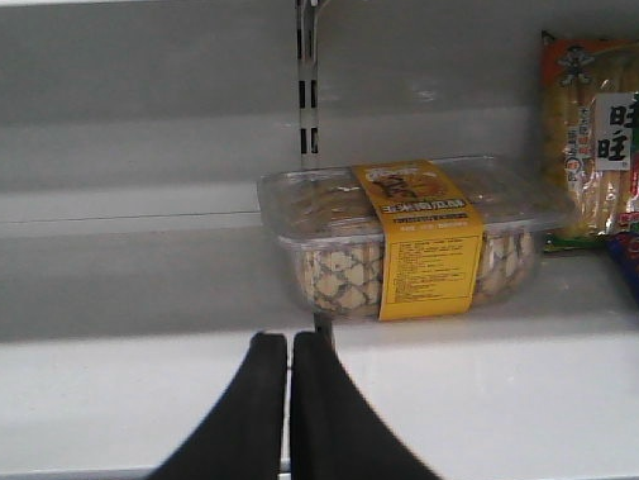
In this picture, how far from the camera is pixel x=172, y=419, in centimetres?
Roughly 42.8 cm
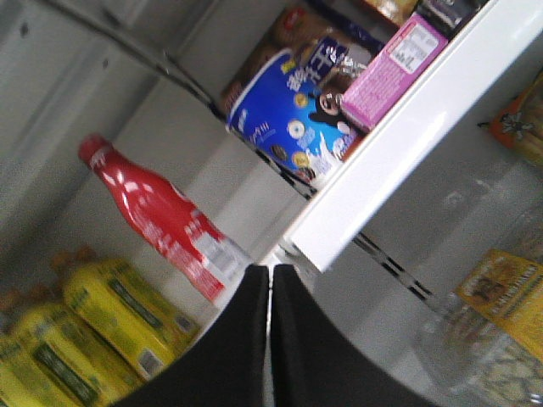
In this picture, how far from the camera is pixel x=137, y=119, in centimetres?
Roughly 64.8 cm
